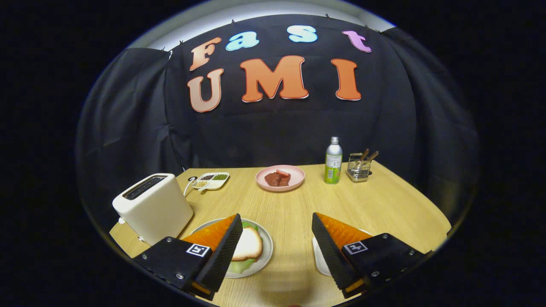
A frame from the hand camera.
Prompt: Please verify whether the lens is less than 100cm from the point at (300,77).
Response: Yes.

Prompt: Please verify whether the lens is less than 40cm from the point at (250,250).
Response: Yes.

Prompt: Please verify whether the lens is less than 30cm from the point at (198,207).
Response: No.

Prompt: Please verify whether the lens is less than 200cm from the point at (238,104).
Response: Yes.

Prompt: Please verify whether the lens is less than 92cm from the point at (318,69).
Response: Yes.

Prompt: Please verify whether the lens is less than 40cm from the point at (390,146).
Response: No.

